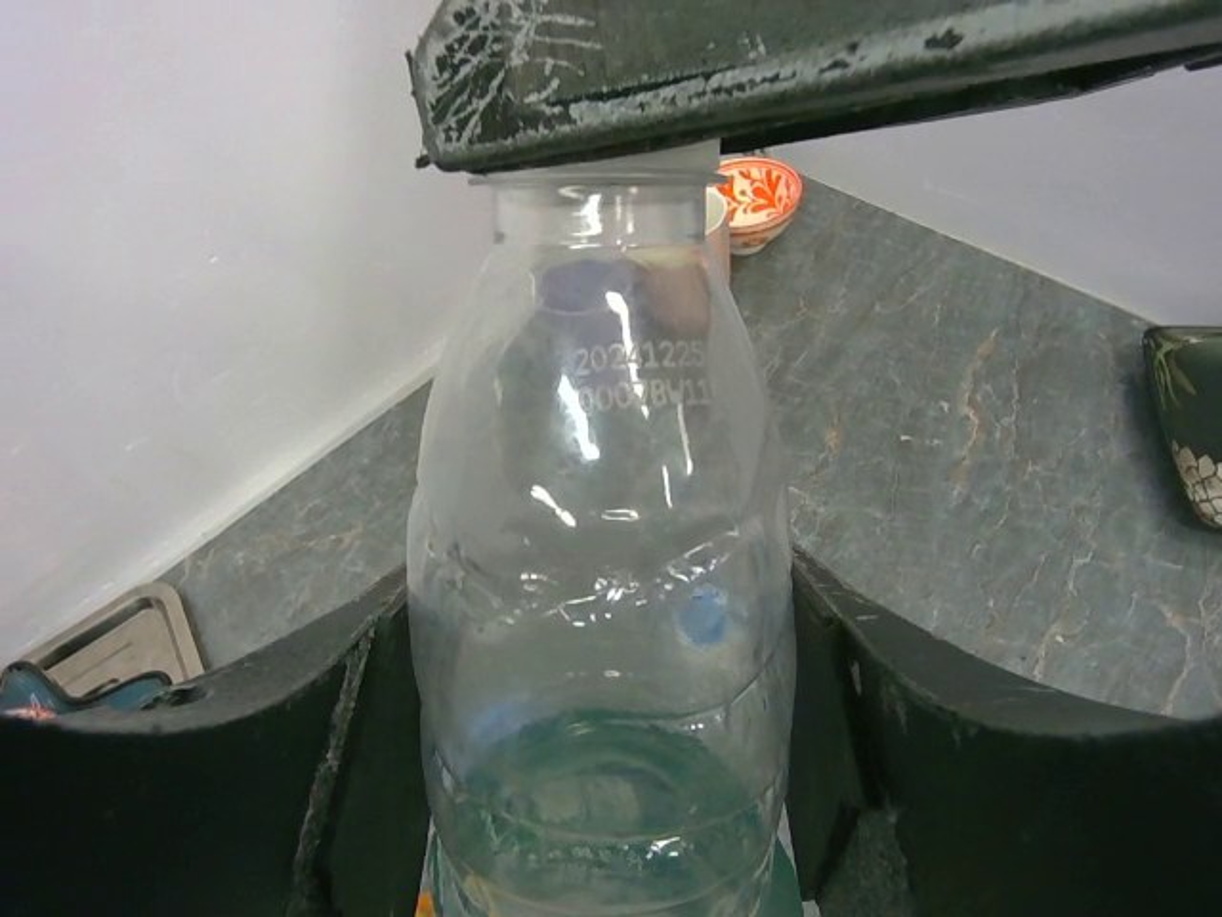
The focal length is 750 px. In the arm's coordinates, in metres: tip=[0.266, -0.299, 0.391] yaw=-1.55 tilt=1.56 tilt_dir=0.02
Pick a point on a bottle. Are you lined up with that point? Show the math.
Bottle: at (600, 520)
Spot straight below the gripper: (614, 554)
Gap right in the picture ≈ 0.009 m
Gap up in the picture ≈ -0.031 m, ignoring height (the point only appears above the landing spot because of the viewpoint)
Picture right, in the arm's axes = (cos(yaw), sin(yaw)) = (cos(-1.55), sin(-1.55)) = (0.021, -1.000)
Picture up, in the arm's axes = (-sin(yaw), cos(yaw)) = (1.000, 0.021)
Move = gap right * picture right + gap up * picture up = 0.009 * (0.021, -1.000) + (-0.031) * (1.000, 0.021) = (-0.031, -0.010) m
Target = tip + move = (0.266, -0.299) + (-0.031, -0.010) = (0.235, -0.309) m
Length of the move = sqrt((-0.031)^2 + (-0.010)^2) = 0.033 m
Lined up (within 0.02 m)? 0.033 >= 0.02, so no
